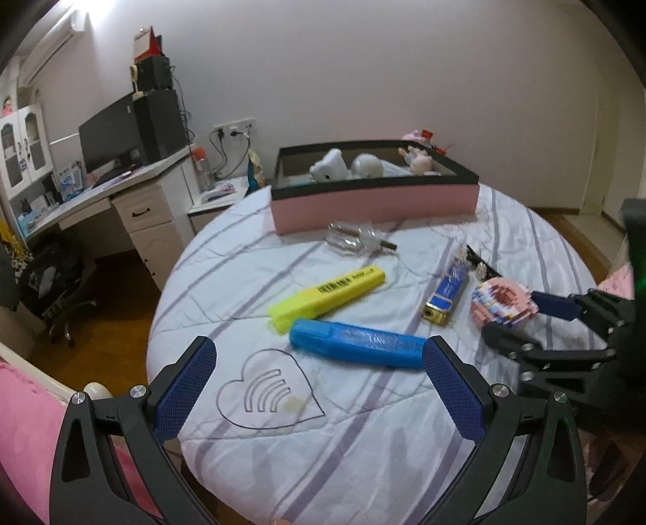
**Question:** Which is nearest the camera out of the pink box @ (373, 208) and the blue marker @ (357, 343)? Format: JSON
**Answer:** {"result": "blue marker"}

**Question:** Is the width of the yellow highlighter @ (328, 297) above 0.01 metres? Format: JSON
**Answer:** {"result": true}

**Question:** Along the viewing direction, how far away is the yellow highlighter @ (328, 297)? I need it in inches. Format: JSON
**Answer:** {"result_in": 7}

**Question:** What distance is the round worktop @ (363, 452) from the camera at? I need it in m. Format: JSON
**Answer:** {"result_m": 0.11}

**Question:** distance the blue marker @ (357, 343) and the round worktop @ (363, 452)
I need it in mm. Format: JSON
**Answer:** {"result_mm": 70}

